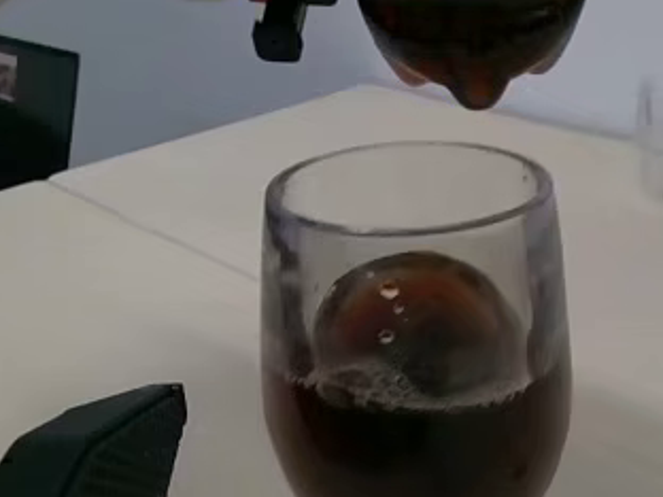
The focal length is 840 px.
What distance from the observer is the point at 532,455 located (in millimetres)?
176

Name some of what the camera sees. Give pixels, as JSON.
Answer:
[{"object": "dark drink", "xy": [417, 468]}]

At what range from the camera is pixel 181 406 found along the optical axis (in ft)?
0.326

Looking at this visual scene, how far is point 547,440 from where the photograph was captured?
180 mm

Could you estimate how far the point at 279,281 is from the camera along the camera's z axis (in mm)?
178

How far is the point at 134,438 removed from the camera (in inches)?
3.35

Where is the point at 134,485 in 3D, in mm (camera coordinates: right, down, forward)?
(-20, 24, 85)

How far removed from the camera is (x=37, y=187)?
28.97 inches

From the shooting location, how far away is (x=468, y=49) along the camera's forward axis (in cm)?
23.2

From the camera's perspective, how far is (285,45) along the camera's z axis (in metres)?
0.244

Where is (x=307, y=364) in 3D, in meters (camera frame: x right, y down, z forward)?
(-0.005, 0.024, 0.173)
